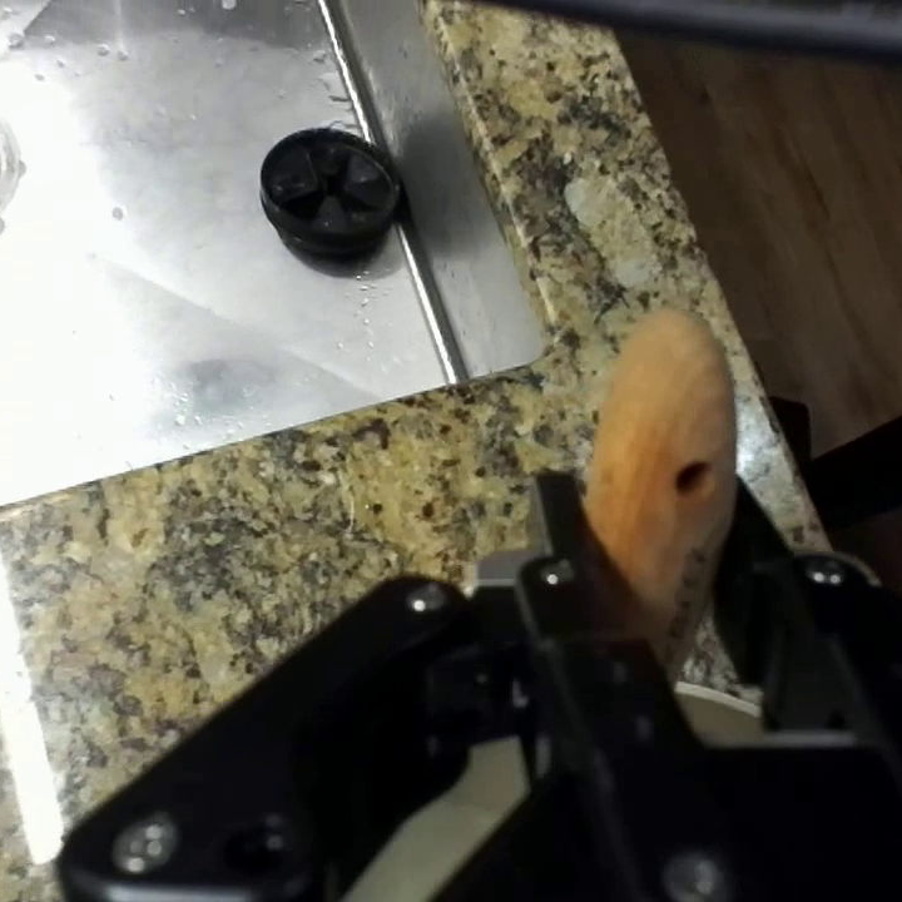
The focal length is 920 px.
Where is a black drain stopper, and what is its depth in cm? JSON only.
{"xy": [331, 186], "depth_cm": 56.5}
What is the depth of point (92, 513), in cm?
35.7
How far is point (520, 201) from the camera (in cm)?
43.3
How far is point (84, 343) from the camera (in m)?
0.54
